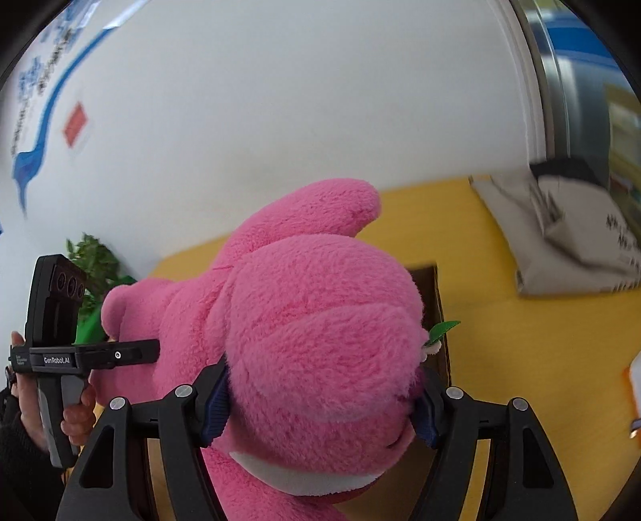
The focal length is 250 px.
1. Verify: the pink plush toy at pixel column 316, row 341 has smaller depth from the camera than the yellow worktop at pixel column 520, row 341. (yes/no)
Yes.
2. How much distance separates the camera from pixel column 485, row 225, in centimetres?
It's about 35.0 cm away.
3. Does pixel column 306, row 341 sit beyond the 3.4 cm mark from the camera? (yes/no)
Yes.
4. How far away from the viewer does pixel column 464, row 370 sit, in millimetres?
The camera is 210 mm from pixel column 464, row 370.
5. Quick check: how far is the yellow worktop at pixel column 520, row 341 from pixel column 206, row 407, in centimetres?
Best guess: 29.5 cm.
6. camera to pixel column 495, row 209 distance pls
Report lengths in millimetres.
Around 323 mm.
